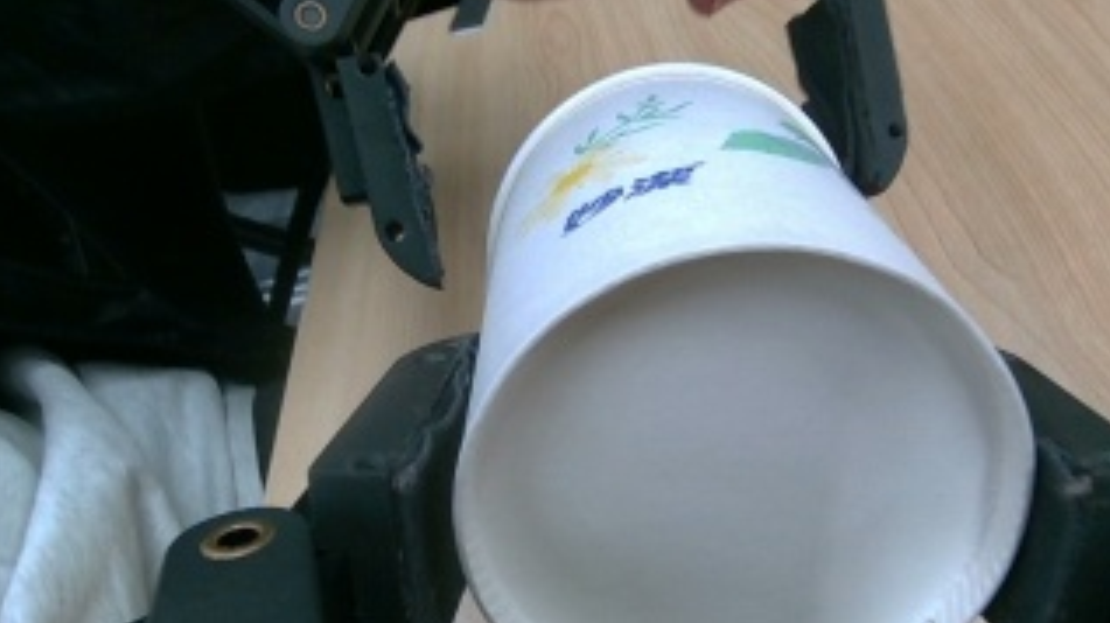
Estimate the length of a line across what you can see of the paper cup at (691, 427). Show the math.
Real size ≈ 5.1 cm
Edge pixels: (478, 601), (910, 250)
Apparent size = √((910 − 478)² + (601 − 250)²) = 557 px
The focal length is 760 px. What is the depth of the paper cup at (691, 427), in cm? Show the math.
Distance = focal length × real size ÷ apparent size = 760 × 5.1 ÷ 557 = 7.0 cm
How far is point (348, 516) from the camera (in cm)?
6.7
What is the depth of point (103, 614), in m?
0.221
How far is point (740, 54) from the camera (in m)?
0.357
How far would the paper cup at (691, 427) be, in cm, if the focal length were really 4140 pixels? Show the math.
Distance = focal length × real size ÷ apparent size = 4140 × 5.1 ÷ 557 = 37.9 cm
